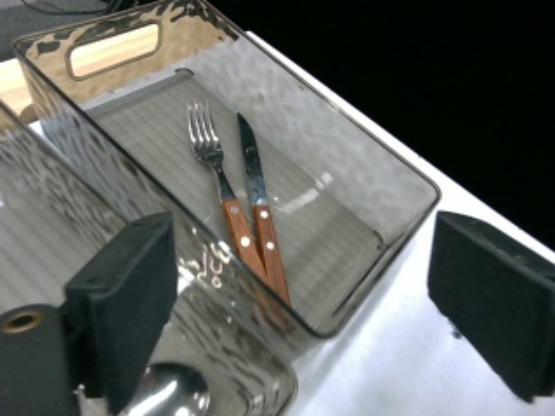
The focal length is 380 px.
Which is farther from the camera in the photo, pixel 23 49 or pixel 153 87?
pixel 153 87

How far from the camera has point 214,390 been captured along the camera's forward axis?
22.2cm

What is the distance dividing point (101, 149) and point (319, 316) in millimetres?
183

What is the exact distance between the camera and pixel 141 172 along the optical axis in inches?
8.05

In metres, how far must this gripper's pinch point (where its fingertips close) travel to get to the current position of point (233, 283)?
0.099

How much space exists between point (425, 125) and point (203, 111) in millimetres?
510

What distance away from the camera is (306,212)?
1.045ft

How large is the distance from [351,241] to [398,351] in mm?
90

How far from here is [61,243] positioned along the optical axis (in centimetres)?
24.5

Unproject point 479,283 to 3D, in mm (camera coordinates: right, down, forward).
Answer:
(43, 16, 81)

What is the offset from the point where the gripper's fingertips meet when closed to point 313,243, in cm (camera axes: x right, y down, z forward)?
(2.0, 2.1, 18.9)

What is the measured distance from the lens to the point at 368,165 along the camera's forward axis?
298 millimetres

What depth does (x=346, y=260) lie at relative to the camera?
303 mm

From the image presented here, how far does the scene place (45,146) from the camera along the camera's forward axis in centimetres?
19.4

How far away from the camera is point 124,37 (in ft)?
0.962

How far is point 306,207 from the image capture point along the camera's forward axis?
12.63 inches

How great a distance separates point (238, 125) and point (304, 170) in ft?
0.241

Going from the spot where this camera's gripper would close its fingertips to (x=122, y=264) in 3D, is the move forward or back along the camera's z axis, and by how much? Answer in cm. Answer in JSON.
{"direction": "back", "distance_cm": 4.2}

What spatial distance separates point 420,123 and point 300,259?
53.5cm

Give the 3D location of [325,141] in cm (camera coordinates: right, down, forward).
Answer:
(4.0, -5.6, 31.4)

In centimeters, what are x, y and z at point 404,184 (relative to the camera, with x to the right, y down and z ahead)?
(9.6, -1.8, 28.4)

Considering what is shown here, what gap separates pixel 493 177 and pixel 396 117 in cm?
20.9

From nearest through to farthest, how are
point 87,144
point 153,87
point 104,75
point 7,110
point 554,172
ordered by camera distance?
point 7,110 → point 87,144 → point 104,75 → point 153,87 → point 554,172

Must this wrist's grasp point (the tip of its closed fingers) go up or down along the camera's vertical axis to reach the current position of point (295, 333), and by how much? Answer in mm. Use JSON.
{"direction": "down", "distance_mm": 54}

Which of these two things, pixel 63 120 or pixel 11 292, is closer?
pixel 11 292

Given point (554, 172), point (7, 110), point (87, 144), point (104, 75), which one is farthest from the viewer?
point (554, 172)

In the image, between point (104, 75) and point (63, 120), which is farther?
point (104, 75)
